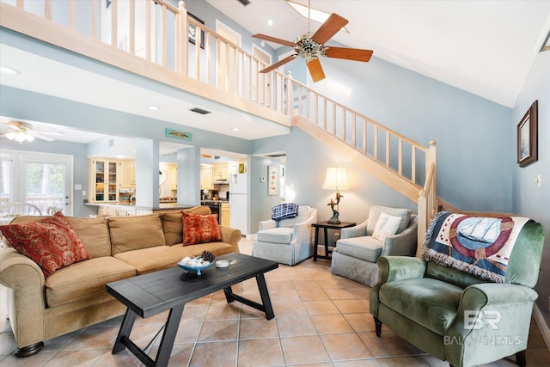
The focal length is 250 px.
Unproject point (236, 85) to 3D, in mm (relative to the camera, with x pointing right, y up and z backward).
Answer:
(-616, 1577, -4070)

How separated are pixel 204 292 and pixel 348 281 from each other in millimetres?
2088

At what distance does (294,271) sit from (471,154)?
3.45 meters

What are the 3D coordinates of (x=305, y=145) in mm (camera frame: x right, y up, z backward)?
(592, 734, -4906)

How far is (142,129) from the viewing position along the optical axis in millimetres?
4062

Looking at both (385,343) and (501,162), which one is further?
(501,162)

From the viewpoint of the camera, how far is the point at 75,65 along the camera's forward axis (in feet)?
7.67

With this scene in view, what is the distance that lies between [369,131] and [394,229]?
2562 millimetres

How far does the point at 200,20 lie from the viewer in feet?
16.8

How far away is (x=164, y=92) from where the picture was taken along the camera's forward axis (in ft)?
9.97

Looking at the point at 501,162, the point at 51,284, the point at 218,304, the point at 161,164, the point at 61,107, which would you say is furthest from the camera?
the point at 161,164

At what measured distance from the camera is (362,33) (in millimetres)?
4051

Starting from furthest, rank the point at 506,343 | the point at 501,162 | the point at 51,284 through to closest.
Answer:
1. the point at 501,162
2. the point at 51,284
3. the point at 506,343

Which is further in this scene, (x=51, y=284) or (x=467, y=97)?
(x=467, y=97)

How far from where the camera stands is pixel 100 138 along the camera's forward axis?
582 centimetres

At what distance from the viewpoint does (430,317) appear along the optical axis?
154 centimetres

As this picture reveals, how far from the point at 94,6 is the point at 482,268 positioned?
3.93 m

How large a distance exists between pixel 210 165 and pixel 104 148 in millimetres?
2944

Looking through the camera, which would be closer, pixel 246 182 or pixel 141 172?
pixel 141 172

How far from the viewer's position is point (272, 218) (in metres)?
4.65

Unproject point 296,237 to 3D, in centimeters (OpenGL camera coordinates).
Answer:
(32, -83, -389)

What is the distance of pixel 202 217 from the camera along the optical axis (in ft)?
11.0

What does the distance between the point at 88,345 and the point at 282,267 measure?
2.38 meters
